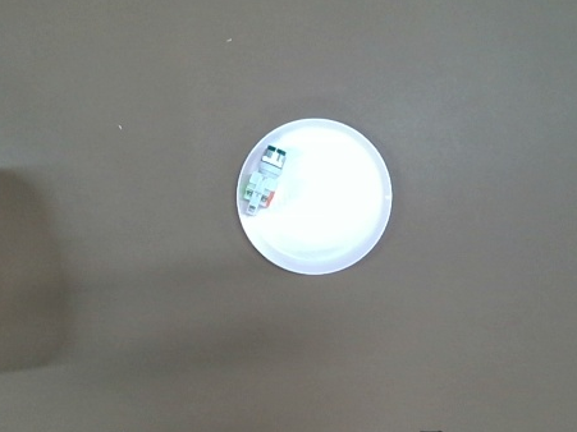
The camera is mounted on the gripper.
Teleop here, how wide is the pink plate at pixel (335, 210) so I can set the jaws? Tell me briefly. -> Somewhere near 18.7 cm.
